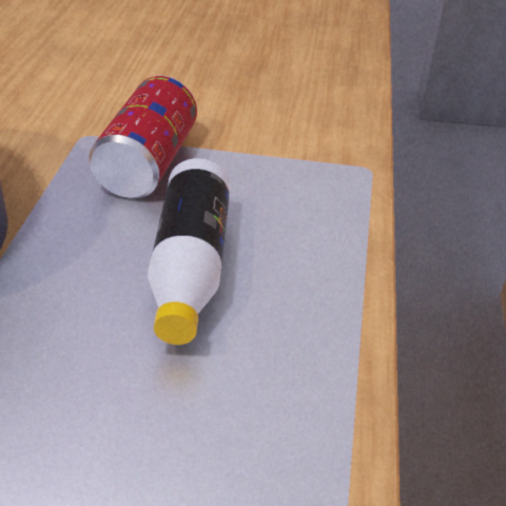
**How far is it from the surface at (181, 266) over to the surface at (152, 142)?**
~15.7cm

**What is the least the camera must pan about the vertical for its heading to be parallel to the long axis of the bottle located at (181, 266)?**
~1°

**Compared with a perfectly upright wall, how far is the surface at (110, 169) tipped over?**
~0°

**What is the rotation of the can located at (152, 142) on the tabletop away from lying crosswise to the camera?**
~76°

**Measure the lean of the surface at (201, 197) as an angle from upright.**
~74°

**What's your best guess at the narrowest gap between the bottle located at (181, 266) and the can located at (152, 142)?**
~1.1cm

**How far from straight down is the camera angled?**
~49°

